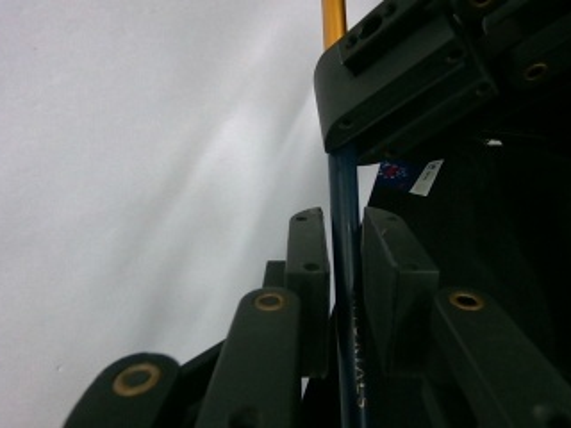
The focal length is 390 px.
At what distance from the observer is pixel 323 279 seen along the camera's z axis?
3.03 inches

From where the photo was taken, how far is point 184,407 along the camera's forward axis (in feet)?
0.187

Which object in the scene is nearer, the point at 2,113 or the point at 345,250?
the point at 345,250

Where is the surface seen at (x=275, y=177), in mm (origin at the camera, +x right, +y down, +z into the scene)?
(-4, -15, 161)

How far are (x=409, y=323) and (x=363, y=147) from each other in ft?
0.127

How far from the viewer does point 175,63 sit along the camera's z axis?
0.150 m

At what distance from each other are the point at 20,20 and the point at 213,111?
0.065 meters

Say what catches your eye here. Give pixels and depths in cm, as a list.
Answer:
- gold ferrule (332, 20): 9.9 cm
- thin dark blue brush handle (345, 232): 9.3 cm

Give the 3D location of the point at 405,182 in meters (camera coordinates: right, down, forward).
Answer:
(0.069, -0.018, 0.217)

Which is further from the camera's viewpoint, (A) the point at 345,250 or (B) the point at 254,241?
(B) the point at 254,241

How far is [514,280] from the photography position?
235 mm

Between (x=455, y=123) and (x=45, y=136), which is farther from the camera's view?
(x=45, y=136)

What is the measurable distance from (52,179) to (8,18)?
0.053 metres

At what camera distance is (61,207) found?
0.119 metres

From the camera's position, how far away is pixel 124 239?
0.125 meters

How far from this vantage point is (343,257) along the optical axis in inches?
3.60

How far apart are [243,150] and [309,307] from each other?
94 mm

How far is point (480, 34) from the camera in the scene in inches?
3.21
